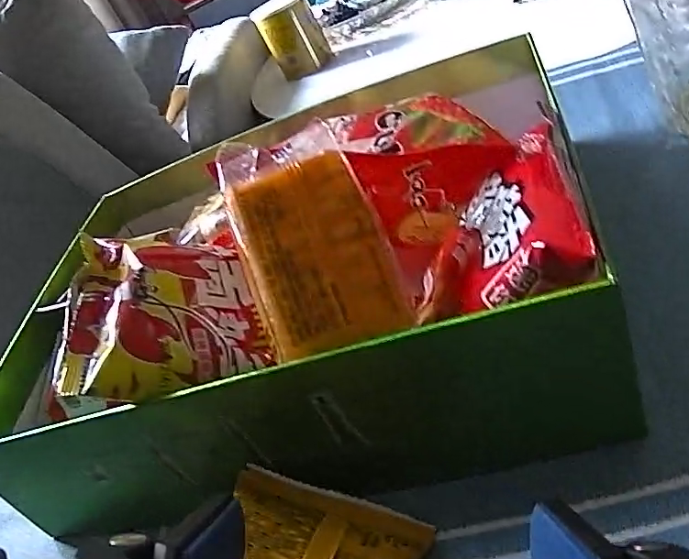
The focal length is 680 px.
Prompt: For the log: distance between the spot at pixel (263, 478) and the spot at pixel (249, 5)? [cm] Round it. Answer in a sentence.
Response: The distance of the spot at pixel (263, 478) from the spot at pixel (249, 5) is about 210 cm.

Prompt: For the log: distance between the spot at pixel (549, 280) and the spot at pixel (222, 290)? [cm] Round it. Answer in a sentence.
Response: The distance of the spot at pixel (549, 280) from the spot at pixel (222, 290) is about 11 cm.

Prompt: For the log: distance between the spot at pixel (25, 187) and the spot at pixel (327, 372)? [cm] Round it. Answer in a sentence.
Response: The distance of the spot at pixel (25, 187) from the spot at pixel (327, 372) is about 44 cm.

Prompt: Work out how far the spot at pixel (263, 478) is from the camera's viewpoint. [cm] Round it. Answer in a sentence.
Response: The camera sees the spot at pixel (263, 478) at a depth of 20 cm.

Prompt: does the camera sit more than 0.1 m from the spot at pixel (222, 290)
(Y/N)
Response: Y

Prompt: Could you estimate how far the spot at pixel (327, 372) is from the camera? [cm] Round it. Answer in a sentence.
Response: From where the picture was taken, the spot at pixel (327, 372) is about 18 cm away.

